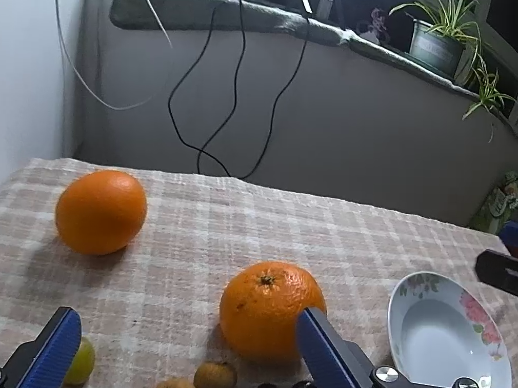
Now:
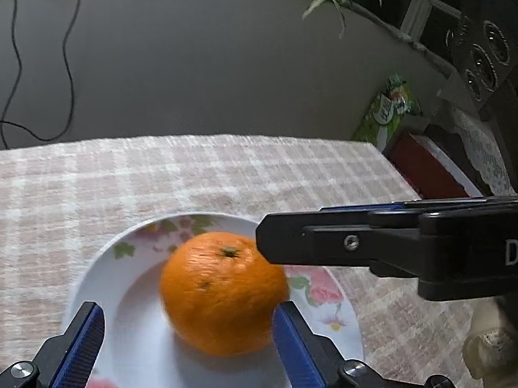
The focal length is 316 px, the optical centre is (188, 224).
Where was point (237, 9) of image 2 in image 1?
[411, 100]
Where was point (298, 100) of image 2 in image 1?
[437, 186]
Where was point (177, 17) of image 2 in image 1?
[368, 98]
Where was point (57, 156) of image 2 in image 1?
[314, 206]
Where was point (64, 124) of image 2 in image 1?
[252, 168]
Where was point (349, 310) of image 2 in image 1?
[504, 349]
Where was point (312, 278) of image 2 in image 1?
[485, 326]
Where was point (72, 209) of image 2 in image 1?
[341, 254]
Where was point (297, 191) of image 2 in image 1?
[462, 268]
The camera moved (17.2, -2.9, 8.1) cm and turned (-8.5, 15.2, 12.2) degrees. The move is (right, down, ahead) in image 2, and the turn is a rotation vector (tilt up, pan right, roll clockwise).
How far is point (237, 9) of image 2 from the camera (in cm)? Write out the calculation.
Match in image 1: (411, 100)
Lens distortion: too large to triangulate
Depth: about 48.9 cm
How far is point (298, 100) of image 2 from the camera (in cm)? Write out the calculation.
Match in image 1: (437, 186)
Lens distortion: too large to triangulate
Depth: about 70.5 cm
